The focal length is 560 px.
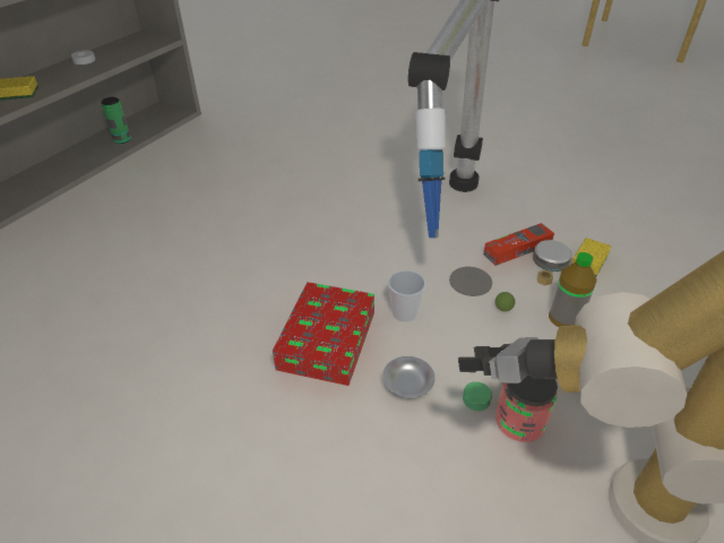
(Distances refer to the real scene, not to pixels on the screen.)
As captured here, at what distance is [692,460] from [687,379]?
430 millimetres

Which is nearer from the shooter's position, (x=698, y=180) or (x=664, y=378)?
(x=664, y=378)

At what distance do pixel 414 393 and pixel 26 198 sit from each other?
120.1cm

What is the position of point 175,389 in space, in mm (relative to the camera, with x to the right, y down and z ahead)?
(-355, 225, 1076)

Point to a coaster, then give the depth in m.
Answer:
(471, 281), 1.297 m

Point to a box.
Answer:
[516,243]

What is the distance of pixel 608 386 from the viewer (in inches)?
24.05

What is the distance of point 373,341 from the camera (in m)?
1.166

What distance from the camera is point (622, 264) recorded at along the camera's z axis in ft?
4.413

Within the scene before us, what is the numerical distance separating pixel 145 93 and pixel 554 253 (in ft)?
4.802

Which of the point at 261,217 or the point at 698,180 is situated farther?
the point at 698,180

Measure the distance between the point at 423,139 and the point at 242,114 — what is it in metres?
1.080

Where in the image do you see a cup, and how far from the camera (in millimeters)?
(406, 303), 1159 millimeters

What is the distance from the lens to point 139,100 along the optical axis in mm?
1929

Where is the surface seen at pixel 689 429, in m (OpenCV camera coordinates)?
(0.423, 0.204, 0.728)

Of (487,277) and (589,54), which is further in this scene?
(589,54)

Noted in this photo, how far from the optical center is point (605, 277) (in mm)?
1309

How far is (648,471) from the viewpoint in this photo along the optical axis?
0.832 m

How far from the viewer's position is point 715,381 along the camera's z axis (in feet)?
2.191

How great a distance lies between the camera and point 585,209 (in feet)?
4.970
